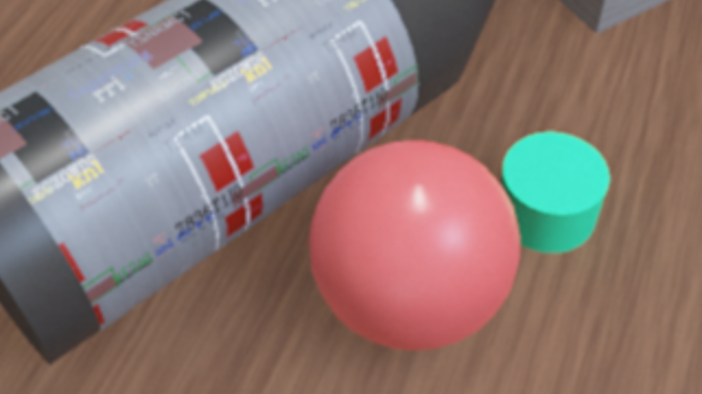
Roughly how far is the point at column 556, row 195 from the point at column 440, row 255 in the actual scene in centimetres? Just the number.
6.2
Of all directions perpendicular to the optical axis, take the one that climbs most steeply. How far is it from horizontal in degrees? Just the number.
37
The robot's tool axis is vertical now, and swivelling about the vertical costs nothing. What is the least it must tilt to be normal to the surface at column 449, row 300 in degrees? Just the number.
66
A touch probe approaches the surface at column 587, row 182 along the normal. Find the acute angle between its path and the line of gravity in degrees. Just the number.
0
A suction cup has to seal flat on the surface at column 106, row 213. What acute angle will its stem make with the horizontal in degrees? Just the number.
39
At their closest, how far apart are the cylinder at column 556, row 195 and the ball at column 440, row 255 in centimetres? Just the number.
1.1
